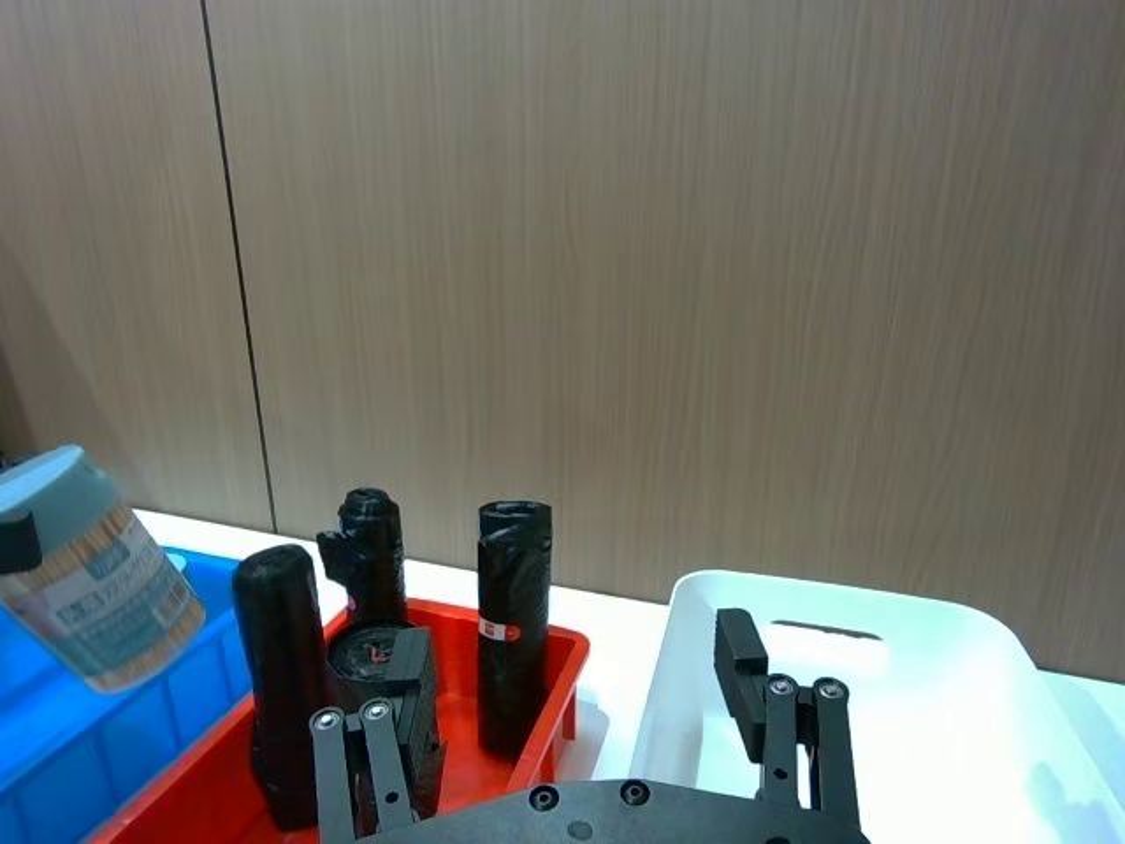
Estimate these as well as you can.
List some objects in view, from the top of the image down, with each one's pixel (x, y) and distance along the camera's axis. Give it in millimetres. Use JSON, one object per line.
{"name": "black cylindrical bottle", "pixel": [515, 537], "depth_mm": 413}
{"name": "black cylindrical bottle", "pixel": [366, 554], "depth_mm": 440}
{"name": "black cylindrical bottle", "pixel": [275, 591], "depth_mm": 351}
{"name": "white plastic bin", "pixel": [957, 732], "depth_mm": 419}
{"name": "blue plastic bin", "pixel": [71, 755], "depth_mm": 370}
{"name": "red plastic bin", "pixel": [211, 795], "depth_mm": 367}

